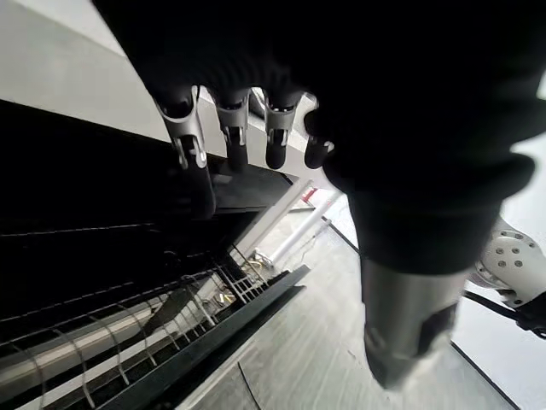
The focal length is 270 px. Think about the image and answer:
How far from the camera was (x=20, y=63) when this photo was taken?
4.32 inches

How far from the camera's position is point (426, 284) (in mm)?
73

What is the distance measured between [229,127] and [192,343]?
20.6cm

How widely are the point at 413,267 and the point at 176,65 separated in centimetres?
8.2

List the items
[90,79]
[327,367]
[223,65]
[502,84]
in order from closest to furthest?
1. [502,84]
2. [223,65]
3. [90,79]
4. [327,367]

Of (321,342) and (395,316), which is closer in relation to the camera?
(395,316)

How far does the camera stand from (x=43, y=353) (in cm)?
36.3

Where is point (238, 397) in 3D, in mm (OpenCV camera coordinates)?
(-127, 583, 875)

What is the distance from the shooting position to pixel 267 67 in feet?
0.207

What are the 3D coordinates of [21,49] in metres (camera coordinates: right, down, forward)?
(-0.104, -0.069, 0.108)

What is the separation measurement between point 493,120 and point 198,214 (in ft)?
0.431

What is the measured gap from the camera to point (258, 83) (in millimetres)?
68

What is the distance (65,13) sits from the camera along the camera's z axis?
137mm

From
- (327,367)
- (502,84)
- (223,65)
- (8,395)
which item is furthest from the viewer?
(327,367)

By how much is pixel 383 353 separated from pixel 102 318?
0.437 m

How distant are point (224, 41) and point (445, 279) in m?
0.082

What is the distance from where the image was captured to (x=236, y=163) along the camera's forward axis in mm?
173

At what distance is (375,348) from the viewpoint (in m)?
0.096

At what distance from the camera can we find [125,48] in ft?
0.224

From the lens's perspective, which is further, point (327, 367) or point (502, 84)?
point (327, 367)

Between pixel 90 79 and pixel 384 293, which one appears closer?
pixel 384 293

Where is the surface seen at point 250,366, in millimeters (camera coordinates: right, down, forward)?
(-101, 556, 1008)

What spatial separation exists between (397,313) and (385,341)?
0.052 feet
